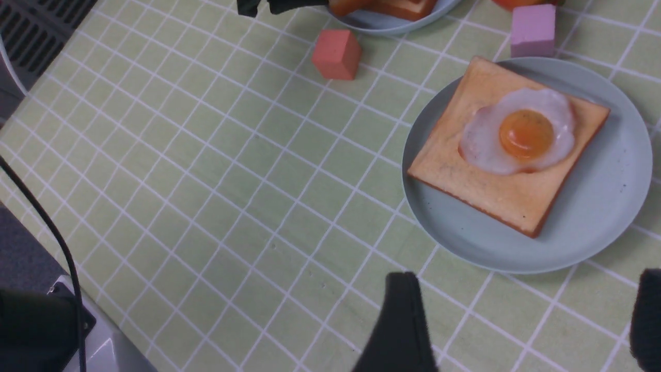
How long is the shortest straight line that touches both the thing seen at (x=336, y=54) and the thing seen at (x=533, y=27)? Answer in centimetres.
about 14.8 cm
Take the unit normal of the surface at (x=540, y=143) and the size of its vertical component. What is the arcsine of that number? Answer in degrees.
about 59°
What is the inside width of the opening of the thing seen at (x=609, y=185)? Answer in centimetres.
about 17.8 cm
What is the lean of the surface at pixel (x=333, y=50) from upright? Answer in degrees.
about 90°
